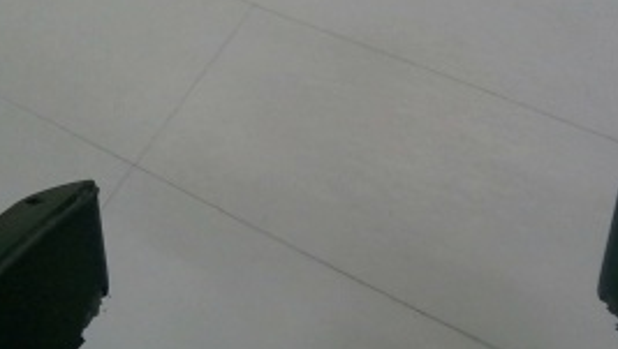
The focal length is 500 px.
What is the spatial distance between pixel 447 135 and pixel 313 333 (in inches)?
3.60

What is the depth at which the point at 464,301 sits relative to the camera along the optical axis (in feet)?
0.556

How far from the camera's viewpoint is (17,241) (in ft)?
0.225

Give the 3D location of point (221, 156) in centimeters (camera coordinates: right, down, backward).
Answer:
(-3.5, -0.7, -19.9)

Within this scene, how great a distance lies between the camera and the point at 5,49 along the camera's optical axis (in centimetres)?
22.9

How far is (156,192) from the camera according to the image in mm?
193

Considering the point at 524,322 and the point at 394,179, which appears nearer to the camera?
the point at 524,322

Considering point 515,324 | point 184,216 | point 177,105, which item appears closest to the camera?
point 515,324

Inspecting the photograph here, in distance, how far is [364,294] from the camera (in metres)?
0.172

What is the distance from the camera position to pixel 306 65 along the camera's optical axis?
0.215 m

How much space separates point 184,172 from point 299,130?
0.159 ft

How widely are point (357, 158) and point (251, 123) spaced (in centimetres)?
4.6

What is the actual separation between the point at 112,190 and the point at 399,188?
0.110 metres

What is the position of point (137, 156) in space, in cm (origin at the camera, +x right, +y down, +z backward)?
(-6.8, -0.7, -20.1)

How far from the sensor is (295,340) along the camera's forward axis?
0.167m

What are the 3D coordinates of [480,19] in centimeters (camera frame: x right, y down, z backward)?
(7.5, -6.8, -22.1)

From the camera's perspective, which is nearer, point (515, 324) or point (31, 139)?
point (515, 324)

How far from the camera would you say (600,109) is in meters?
0.199

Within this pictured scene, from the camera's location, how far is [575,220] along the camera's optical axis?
0.590 ft

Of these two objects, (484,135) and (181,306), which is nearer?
(181,306)

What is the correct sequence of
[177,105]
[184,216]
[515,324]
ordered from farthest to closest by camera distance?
[177,105] → [184,216] → [515,324]

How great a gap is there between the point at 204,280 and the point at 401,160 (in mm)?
85

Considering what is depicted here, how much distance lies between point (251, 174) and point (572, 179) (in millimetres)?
120
